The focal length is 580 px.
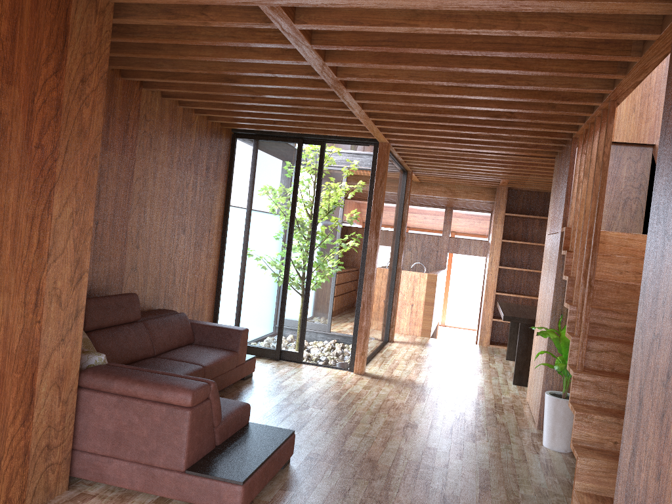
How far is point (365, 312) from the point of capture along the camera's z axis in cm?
574

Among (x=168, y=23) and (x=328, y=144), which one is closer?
(x=168, y=23)

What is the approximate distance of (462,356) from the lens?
737cm

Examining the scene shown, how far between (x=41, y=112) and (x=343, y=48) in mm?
1448

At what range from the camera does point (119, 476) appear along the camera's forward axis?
2.75 m

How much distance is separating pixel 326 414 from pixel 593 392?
1.92m

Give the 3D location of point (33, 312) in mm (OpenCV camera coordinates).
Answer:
(-1296, 238, 2414)

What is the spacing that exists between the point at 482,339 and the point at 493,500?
208 inches

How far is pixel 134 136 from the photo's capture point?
4.38m

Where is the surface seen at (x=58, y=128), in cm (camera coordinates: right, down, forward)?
(-120, -53, 243)

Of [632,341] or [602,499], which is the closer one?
[602,499]

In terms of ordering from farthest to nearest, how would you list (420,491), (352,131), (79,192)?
(352,131) → (420,491) → (79,192)

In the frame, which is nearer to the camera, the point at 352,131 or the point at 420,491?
the point at 420,491

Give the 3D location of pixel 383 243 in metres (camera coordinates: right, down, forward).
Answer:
(0.43, -0.14, 6.58)

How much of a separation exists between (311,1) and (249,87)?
191 cm

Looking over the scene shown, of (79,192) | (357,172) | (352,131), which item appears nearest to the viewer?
(79,192)

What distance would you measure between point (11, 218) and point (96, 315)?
1674mm

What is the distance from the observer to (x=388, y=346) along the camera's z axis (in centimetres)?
748

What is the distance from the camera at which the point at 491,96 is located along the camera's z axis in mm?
3591

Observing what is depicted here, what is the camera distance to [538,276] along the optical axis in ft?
28.0

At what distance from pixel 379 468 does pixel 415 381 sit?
7.63 ft

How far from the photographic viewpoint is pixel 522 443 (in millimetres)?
4177

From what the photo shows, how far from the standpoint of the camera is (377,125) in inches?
192
